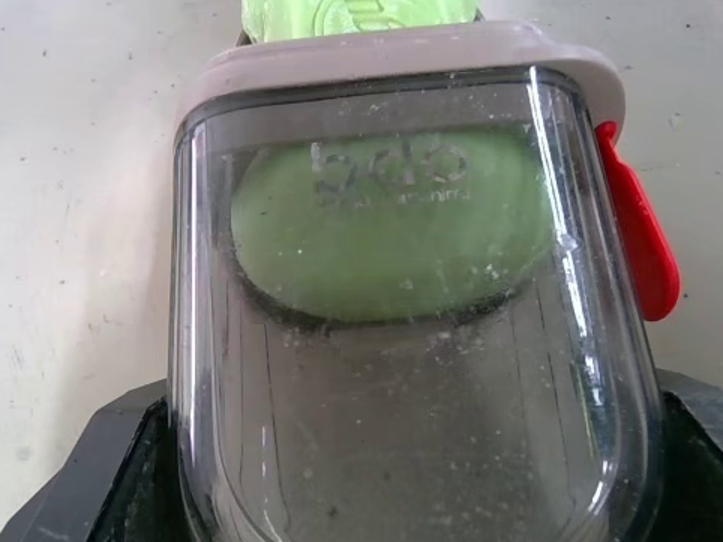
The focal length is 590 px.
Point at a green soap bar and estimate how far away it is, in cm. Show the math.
Position in the image: (378, 227)
Endpoints: (234, 243), (549, 211)
Size in pixels = √((549 − 234)² + (243 − 211)²) = 317 px
Actual size ≈ 4.5 cm
Depth = focal length × actual size / size in pixels = 590 × 4.5 / 317 = 8.4 cm
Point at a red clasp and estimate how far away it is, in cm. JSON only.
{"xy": [645, 227], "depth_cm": 10.2}
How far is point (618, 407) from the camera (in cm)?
7.3
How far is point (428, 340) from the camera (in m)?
0.080
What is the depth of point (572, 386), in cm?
7.5
